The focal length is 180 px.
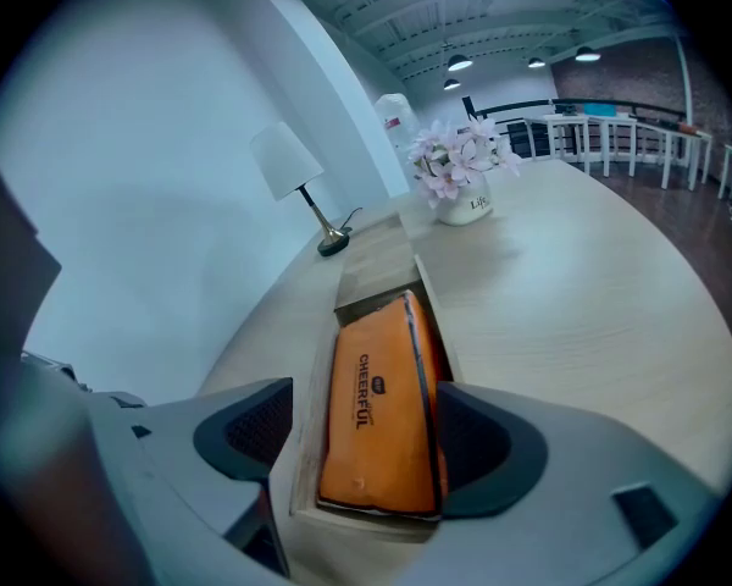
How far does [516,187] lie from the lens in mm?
347

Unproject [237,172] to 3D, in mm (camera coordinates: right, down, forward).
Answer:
(-463, -432, 517)

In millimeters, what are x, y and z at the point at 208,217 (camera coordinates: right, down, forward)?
(-488, -232, 446)

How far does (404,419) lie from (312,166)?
529 millimetres

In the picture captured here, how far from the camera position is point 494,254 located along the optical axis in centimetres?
25.0

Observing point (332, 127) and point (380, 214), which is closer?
point (380, 214)

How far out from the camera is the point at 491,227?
295 mm

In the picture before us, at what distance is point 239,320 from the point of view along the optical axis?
0.525 m

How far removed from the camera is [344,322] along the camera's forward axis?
0.705 ft

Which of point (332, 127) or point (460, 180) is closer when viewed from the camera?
point (460, 180)

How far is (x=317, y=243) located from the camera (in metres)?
0.704

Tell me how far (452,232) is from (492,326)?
227 millimetres

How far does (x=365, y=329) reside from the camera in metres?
0.125

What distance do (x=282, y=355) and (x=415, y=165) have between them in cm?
43.8

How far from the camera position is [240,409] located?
49mm

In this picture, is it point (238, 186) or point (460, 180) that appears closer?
point (460, 180)

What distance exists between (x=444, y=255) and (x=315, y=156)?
3.117ft

